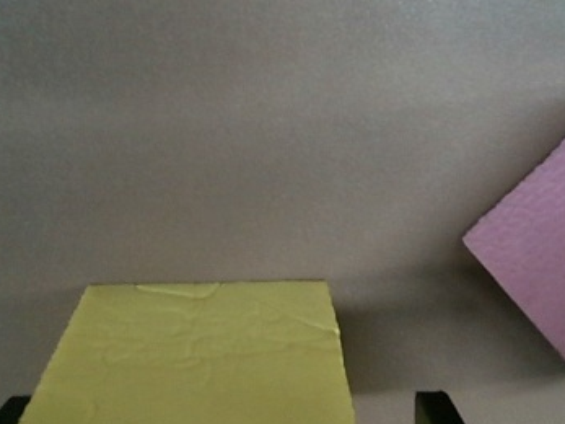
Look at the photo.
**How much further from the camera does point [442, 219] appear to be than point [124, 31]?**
2.3 cm

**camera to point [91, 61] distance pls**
14.4 cm

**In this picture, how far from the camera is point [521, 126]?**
15.7 cm

